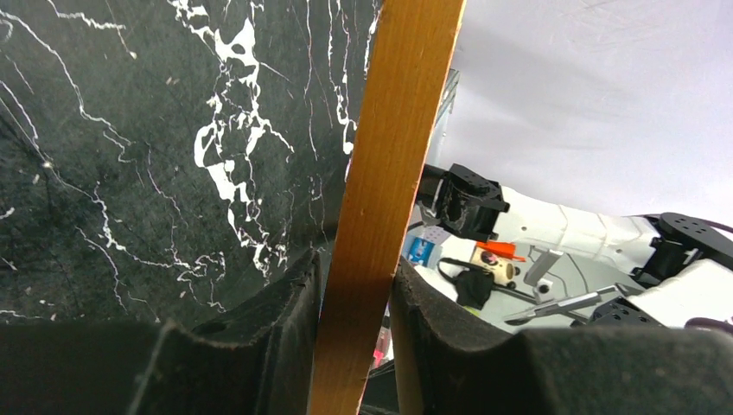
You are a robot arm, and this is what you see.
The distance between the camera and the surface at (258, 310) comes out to 8.5 centimetres.
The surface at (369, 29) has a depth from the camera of 30.6 centimetres.
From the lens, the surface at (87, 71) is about 12.1 centimetres away.
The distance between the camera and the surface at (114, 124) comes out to 13.6 centimetres.
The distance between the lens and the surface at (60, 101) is 11.7 centimetres.
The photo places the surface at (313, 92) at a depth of 25.8 centimetres.
